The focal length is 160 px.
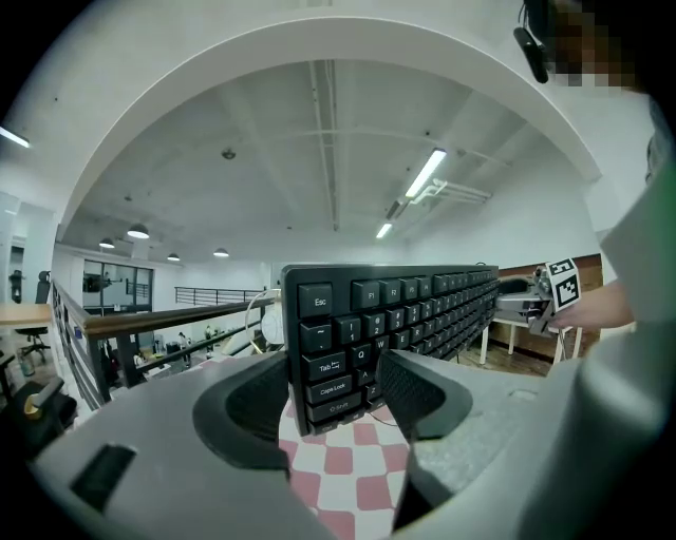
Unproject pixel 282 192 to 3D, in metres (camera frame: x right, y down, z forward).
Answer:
(-1.458, -2.112, 3.891)

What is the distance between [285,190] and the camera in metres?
3.831

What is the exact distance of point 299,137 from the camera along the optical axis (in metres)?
2.284

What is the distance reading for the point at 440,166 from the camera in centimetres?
242.0

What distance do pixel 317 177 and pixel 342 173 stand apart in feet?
2.159

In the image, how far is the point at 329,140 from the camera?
7.537 feet

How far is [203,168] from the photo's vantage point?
8.481ft

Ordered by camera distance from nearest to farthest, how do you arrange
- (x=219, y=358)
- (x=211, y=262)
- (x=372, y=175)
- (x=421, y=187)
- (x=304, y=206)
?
(x=219, y=358), (x=421, y=187), (x=372, y=175), (x=304, y=206), (x=211, y=262)

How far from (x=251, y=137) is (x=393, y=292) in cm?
344.8

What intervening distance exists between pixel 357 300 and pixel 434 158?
9.085ft

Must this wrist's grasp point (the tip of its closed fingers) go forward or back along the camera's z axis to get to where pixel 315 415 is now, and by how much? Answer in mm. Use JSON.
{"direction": "back", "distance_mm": 20}

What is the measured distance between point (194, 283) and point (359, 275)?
9194mm

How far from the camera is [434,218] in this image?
174.71 inches

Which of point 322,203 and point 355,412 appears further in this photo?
point 322,203

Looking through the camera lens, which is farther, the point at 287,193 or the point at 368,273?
the point at 287,193

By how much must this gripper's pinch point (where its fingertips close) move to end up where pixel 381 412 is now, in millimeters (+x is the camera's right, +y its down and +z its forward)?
(140, 421, 320)

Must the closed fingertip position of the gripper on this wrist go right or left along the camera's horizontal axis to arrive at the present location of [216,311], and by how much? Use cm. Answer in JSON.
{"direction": "left", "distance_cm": 89.8}

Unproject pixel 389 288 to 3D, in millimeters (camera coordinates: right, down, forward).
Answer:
(36, 11, 109)

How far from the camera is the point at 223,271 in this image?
6491 millimetres

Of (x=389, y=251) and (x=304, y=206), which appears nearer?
(x=304, y=206)

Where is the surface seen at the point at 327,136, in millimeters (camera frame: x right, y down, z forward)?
(-163, -2254, 2210)

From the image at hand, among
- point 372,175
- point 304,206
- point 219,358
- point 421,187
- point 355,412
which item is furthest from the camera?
point 304,206

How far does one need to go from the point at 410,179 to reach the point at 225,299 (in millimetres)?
8296

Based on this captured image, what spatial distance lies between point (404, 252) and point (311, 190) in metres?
4.496

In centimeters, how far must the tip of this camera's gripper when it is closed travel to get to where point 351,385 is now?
2.9

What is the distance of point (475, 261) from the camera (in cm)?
296.1

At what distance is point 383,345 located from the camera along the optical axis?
109 millimetres
